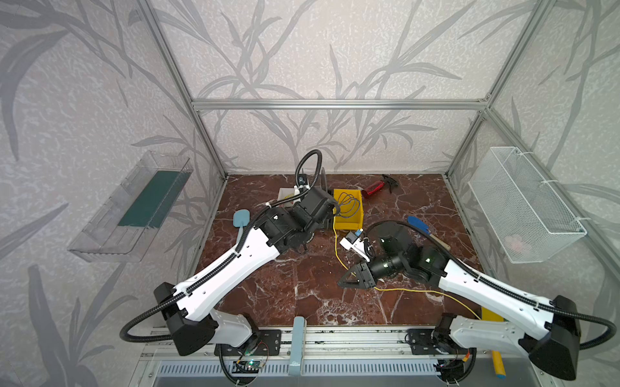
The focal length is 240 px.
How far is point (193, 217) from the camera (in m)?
1.020
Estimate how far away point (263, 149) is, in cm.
116.8
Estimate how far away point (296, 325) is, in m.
0.731
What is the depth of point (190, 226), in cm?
100.3
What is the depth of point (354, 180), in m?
1.217
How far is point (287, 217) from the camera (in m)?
0.472
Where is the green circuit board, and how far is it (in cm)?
(251, 364), 71.6 cm
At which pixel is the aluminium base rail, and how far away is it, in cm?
(387, 352), 74.3 cm
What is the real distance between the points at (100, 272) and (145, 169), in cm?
31.5
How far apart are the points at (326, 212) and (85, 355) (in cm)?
66.9
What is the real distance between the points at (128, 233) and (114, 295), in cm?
17.5
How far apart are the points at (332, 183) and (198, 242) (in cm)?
66.6
